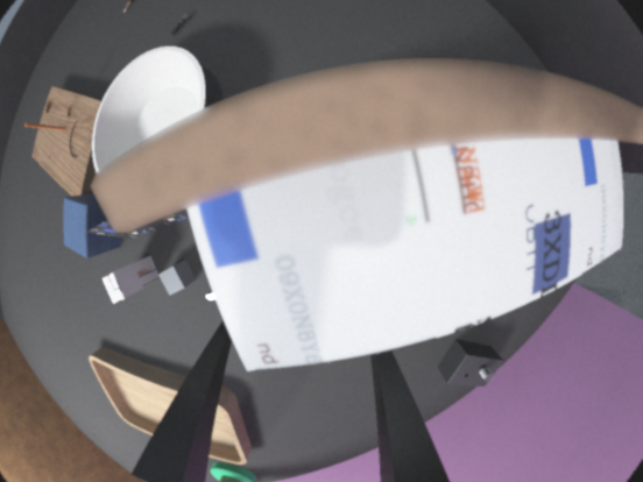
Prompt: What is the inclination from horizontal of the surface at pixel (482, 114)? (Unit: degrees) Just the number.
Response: 22

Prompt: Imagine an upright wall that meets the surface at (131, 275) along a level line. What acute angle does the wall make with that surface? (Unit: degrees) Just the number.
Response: 0

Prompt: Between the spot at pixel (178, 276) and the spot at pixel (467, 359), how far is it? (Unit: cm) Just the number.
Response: 28

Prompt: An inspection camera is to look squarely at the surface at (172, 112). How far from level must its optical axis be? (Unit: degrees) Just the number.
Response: 90

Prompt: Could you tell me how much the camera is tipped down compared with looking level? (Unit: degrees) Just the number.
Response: 78

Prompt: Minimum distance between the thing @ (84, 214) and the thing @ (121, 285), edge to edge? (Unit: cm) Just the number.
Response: 3

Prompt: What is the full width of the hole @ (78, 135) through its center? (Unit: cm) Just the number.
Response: 5

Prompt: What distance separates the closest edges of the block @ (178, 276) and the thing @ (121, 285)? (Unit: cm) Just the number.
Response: 2

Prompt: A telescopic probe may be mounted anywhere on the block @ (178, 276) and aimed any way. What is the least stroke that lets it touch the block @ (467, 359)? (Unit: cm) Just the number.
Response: 27

